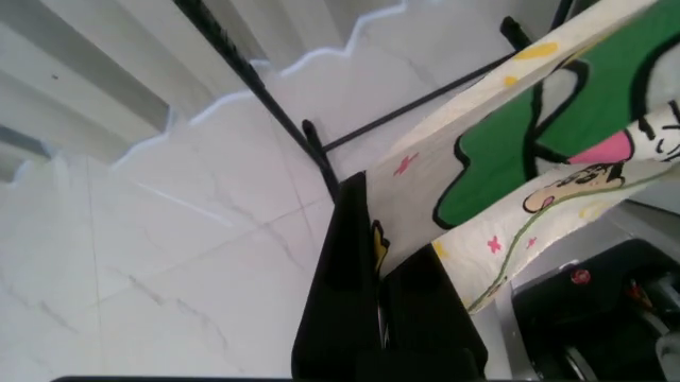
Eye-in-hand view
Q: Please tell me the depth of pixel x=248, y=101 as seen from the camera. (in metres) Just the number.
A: 1.247
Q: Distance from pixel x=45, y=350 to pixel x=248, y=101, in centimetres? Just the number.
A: 107.0
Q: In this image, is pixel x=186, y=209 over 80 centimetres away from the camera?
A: yes
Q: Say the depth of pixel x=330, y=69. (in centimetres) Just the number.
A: 120.4
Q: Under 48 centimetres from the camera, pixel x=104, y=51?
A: no
